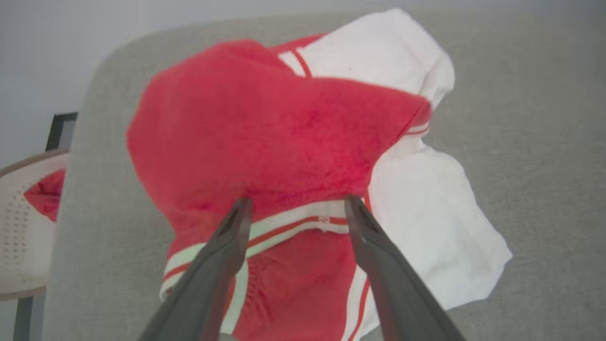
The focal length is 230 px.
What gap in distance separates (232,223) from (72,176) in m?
0.241

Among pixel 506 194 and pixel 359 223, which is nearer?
pixel 359 223

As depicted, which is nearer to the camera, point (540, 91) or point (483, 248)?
point (483, 248)

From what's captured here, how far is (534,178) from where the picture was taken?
193mm

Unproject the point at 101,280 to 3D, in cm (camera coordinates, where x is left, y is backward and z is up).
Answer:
(16.4, -18.4, -9.6)

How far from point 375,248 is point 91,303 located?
23.5cm

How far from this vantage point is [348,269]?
12.3 cm

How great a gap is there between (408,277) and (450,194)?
0.150 metres

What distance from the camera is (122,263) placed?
18.7 centimetres

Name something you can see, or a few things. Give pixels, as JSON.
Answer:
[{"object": "pale perforated basket", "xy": [19, 228]}]

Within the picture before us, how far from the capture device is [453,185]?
0.615 feet

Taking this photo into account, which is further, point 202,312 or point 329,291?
point 329,291

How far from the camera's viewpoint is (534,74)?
0.244 metres

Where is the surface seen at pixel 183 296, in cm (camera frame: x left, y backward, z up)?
(3.1, -6.0, -3.5)

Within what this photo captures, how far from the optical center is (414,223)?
6.86 inches

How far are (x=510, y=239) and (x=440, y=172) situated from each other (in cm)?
7.3

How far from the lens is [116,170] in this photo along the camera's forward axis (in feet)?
0.716

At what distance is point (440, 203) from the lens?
0.181 metres
